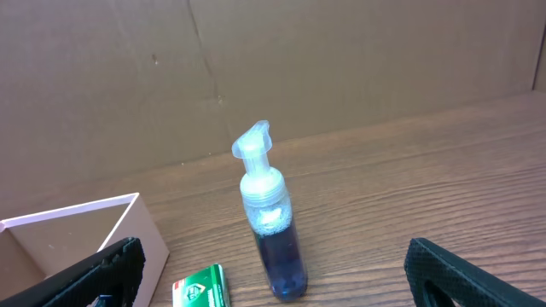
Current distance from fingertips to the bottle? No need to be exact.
14 cm.
